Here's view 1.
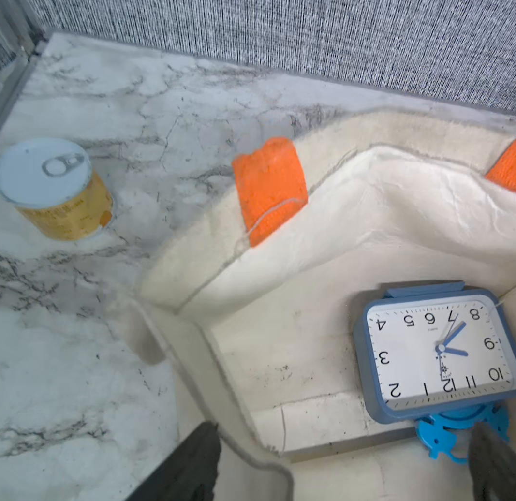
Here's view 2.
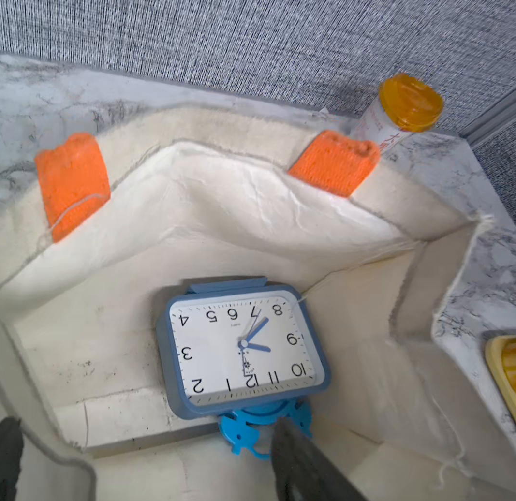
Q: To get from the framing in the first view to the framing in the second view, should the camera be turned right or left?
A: right
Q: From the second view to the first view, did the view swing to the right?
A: no
